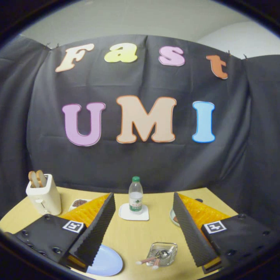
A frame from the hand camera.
How far away from the viewer does point <241, 75> sit? Report lengths in inches.
28.0
Point <200, 118> or the round yellow table at <139, 237>, farther from camera?
point <200, 118>
Range to point <84, 168>? Report lengths in inches.
29.9
